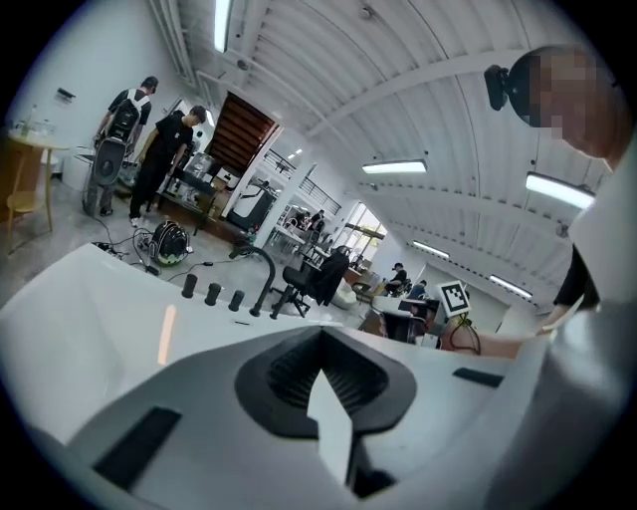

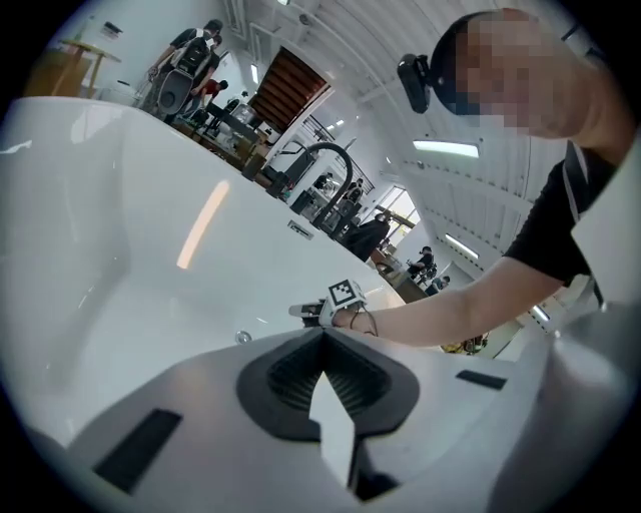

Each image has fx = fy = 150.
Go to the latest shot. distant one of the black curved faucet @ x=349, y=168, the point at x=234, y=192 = the black curved faucet @ x=349, y=168
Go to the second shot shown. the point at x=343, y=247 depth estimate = 70 cm
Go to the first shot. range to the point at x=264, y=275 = 241 cm
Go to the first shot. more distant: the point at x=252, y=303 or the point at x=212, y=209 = the point at x=212, y=209
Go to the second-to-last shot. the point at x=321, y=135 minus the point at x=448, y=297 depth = 234 cm
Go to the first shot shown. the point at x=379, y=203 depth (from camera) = 402 cm
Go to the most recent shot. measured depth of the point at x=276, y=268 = 56 cm
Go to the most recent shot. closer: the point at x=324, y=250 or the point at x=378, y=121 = the point at x=324, y=250
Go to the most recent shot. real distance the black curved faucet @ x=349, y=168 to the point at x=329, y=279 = 46 cm
